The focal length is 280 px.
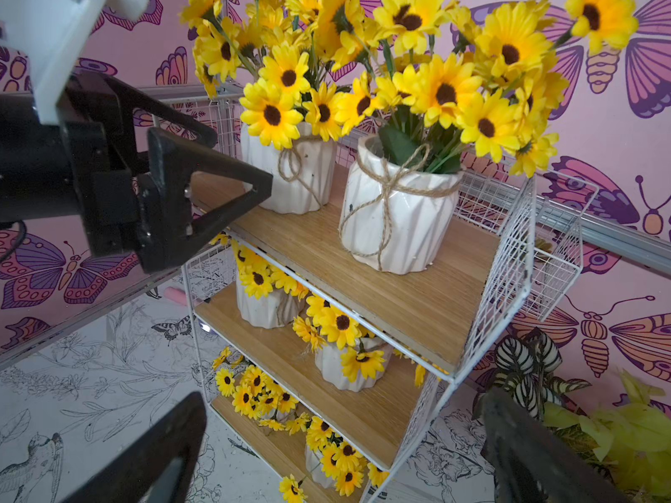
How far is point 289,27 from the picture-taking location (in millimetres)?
208

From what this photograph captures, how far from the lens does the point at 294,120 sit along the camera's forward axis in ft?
0.550

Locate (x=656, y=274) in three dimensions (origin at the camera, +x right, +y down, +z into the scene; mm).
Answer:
(469, 31, 396)

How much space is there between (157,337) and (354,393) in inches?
19.50

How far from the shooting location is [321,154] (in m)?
0.245

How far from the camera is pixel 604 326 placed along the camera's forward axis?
1.512ft

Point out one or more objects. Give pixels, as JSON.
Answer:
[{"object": "rack", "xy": [511, 261]}]

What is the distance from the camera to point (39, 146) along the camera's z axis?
131 mm

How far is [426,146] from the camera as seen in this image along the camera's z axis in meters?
0.172

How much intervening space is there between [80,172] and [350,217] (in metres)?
0.155

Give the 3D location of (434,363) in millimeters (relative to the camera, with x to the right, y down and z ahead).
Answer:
(63, 66, 178)

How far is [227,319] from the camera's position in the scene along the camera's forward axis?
0.369 meters

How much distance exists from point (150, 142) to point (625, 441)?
1.885 feet

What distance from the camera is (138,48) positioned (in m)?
0.554

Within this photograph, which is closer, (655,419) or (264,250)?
(264,250)

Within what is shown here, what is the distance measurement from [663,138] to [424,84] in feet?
1.386

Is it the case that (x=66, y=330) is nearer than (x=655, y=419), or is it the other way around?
(x=655, y=419)

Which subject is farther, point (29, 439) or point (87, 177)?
point (29, 439)
